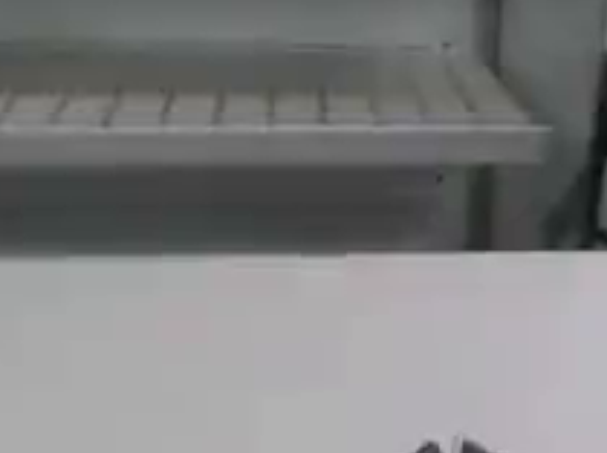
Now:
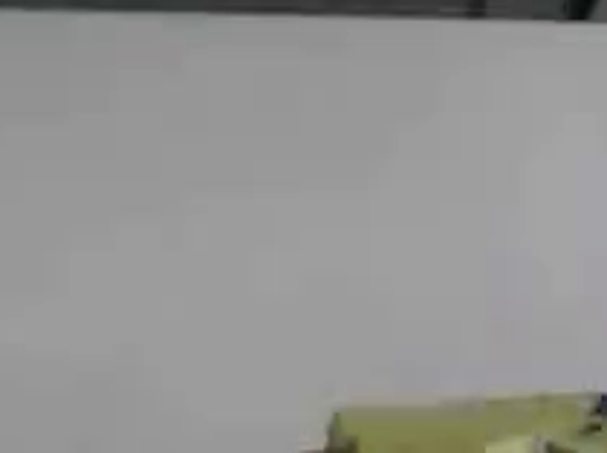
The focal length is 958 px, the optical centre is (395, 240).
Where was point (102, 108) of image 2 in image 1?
[111, 394]
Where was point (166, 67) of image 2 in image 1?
[179, 332]
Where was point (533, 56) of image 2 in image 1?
[572, 295]
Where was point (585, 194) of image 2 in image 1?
out of view
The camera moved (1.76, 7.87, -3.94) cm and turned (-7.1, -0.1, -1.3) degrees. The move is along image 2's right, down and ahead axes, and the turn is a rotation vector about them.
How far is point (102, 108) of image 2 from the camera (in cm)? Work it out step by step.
Same point in image 1: (111, 394)
Lens distortion: small
Corrected for the turn = (111, 394) rotated by (7.1, 0.1, 1.3) degrees = (114, 268)
Parallax in y = 268 − 108 = 160 px
Pixels from centre = 268 − 240 = 28 px
Depth = (focal length × move down − pixels from centre × move ahead) ÷ parallax = (958 × 7.87 − 28 × (-3.94)) ÷ 160 = (7539.46 − (-110.32)) ÷ 160 = 7649.78 ÷ 160 = 47.8 cm
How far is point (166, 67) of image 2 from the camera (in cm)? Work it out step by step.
Same point in image 1: (179, 332)
Lens distortion: small
Corrected for the turn = (179, 332) rotated by (7.1, 0.1, 1.3) degrees = (181, 208)
Parallax in y = 208 − 67 = 141 px
Pixels from centre = 208 − 240 = -32 px
Depth = (focal length × move down − pixels from centre × move ahead) ÷ parallax = (958 × 7.87 − (-32) × (-3.94)) ÷ 141 = (7539.46 − 126.08) ÷ 141 = 7413.38 ÷ 141 = 52.6 cm
